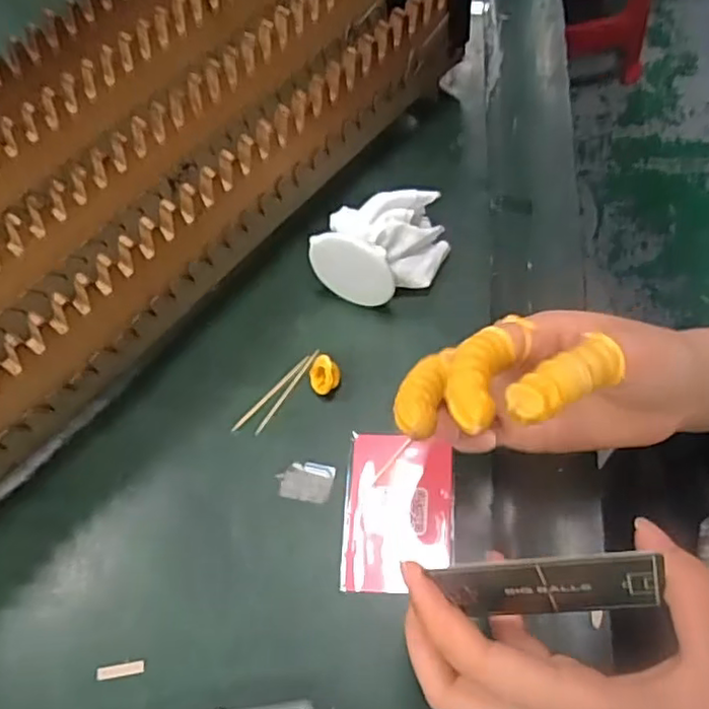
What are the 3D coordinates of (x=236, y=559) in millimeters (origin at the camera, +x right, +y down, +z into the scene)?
(-60, 108, 337)

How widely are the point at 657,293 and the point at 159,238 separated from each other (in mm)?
1110

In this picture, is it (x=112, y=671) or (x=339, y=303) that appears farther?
(x=339, y=303)

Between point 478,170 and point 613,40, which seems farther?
point 613,40

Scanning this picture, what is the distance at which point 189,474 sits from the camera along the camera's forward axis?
0.365m

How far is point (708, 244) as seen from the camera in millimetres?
1309

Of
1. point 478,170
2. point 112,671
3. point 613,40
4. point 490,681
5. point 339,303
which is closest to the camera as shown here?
point 490,681

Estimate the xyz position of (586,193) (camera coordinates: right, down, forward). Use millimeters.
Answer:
(497, -336, 1390)

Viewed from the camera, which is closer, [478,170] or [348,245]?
[348,245]

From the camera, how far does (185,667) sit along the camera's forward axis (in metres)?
0.310

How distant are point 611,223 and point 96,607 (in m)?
1.287

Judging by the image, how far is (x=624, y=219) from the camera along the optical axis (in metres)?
1.359

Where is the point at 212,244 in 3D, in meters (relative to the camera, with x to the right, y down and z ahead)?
(-0.077, -0.059, 0.386)

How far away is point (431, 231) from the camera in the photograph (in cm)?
40.2

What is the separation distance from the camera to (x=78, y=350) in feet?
1.137

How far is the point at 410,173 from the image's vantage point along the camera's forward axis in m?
0.443

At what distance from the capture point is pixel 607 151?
57.68 inches

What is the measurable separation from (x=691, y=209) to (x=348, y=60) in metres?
1.211

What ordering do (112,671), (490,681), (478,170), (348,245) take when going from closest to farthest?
(490,681), (112,671), (348,245), (478,170)

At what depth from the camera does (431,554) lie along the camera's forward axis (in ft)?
1.062

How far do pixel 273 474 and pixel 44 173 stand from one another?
22.1cm

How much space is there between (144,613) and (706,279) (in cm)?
125.6

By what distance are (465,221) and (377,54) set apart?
0.355ft
